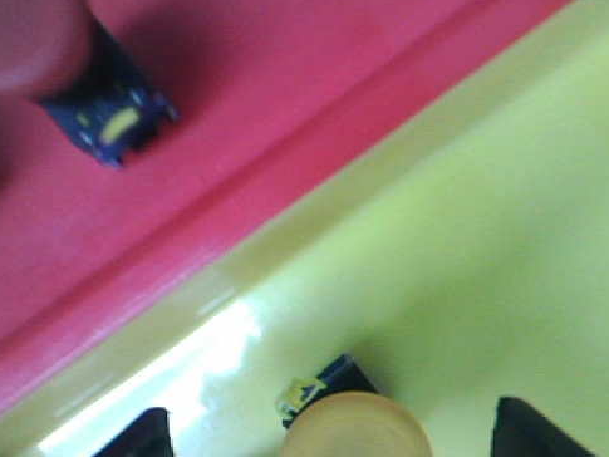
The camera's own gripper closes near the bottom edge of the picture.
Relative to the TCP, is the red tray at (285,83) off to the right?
nope

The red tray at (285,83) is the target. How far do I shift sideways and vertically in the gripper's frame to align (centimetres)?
left 2.0 centimetres / up 5.9 centimetres

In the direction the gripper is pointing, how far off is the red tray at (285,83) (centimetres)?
roughly 13.4 centimetres

